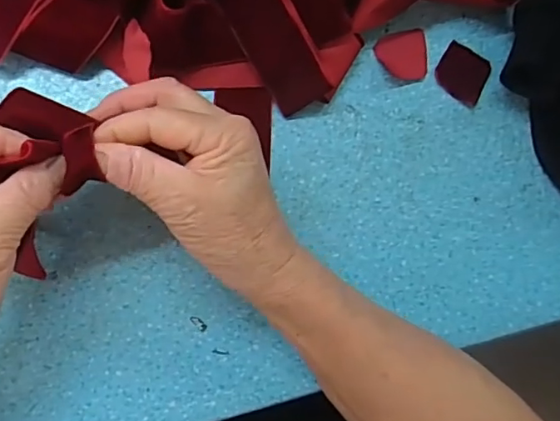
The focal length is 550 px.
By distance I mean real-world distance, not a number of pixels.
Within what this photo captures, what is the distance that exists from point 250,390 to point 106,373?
0.09 meters

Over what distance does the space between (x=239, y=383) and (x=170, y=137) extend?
156 millimetres

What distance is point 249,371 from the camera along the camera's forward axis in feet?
1.08

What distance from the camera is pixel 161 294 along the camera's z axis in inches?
12.98

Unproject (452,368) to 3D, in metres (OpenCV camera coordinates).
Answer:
(0.091, 0.083, 0.297)

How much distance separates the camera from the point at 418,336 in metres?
0.30

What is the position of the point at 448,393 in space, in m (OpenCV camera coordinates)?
(0.086, 0.094, 0.290)

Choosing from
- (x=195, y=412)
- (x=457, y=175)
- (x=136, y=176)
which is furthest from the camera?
(x=457, y=175)

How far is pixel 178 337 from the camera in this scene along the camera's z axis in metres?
0.33

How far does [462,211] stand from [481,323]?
71 mm

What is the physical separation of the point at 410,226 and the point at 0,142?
0.792 feet

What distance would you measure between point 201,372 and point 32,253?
0.400 ft

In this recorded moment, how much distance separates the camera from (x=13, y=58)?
33.4 cm

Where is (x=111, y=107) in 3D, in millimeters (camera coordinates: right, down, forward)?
(-88, -54, 282)

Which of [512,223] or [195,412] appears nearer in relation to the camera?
[195,412]

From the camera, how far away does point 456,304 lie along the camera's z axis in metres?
0.35

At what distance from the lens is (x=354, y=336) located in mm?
282

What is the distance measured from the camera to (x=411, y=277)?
34.9cm

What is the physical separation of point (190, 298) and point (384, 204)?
0.442ft

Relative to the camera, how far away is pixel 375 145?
0.36m

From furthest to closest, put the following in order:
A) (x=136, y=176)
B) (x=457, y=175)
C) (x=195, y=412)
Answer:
1. (x=457, y=175)
2. (x=195, y=412)
3. (x=136, y=176)

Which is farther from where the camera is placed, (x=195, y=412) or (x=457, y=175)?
(x=457, y=175)
